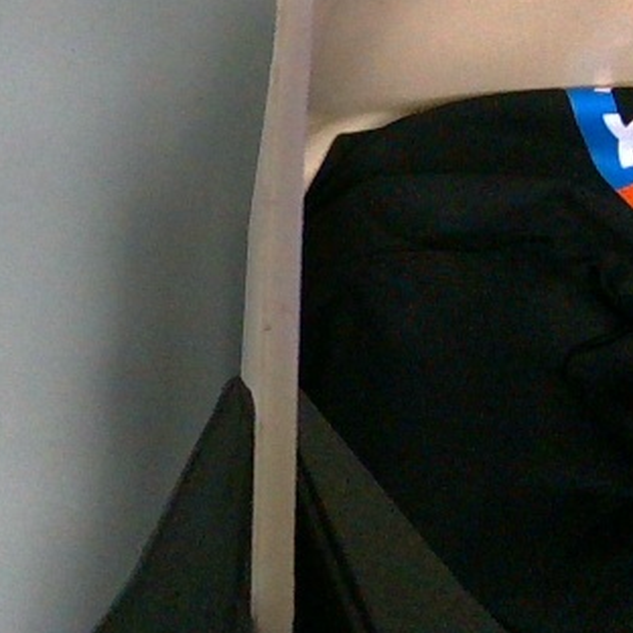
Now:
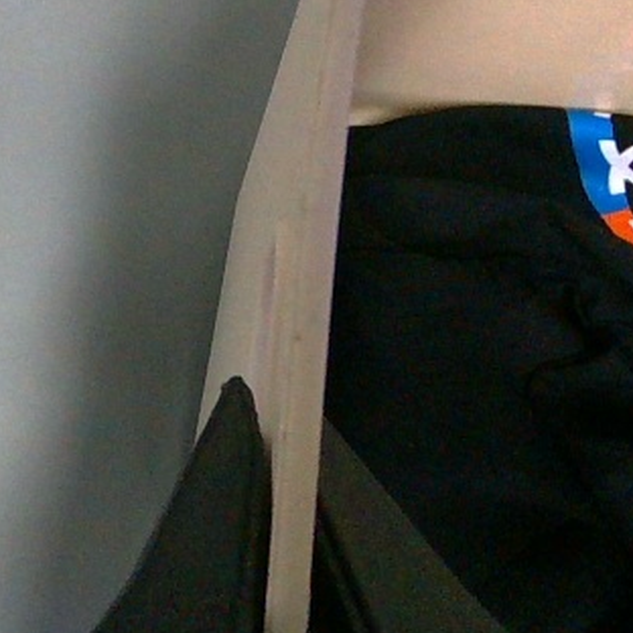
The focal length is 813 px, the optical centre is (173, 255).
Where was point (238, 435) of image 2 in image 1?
on the gripper
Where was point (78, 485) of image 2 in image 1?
[121, 571]
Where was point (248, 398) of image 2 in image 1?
on the gripper
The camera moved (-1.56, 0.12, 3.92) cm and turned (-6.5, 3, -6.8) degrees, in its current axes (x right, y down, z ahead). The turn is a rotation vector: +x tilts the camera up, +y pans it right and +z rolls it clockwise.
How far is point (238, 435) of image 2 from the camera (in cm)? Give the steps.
Match in image 1: it moves with the camera, so can't triangulate
Depth by eye ≈ 8.4 cm
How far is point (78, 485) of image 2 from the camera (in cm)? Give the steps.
Match in image 1: (121, 571)
Lens distortion: small
With the camera's turn undone = (121, 571) rotated by (6.5, -3, 6.8) degrees = (50, 460)
Disparity in x = 50 − 78 = -28 px
Pixels from centre = 50 − 173 = -123 px
Depth = (focal length × move right − pixels from centre × move ahead) / disparity = (813 × (-1.56) − (-123) × 3.92) / (-28) = (-1268.28 − (-482.16)) / (-28) = -786.12 / (-28) = 28.1 cm
